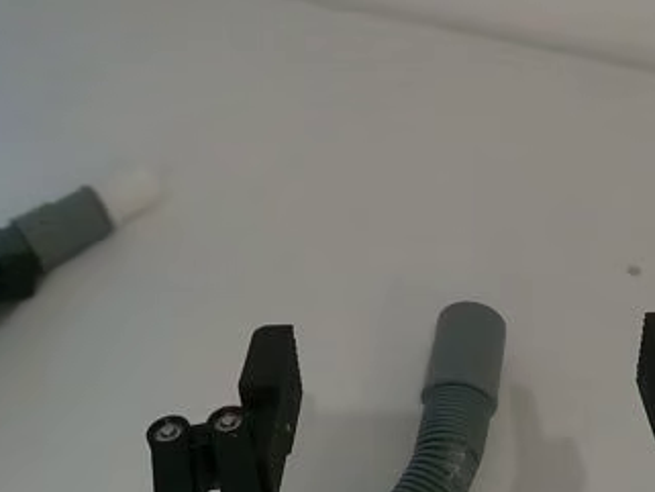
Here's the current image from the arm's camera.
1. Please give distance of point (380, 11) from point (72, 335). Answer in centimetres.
32.6 cm
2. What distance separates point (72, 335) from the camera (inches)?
14.8 in
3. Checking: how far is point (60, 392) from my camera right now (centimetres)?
35.0 cm
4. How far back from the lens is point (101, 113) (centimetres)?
51.2 cm
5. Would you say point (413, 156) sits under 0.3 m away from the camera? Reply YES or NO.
NO
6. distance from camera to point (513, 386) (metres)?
0.306 m
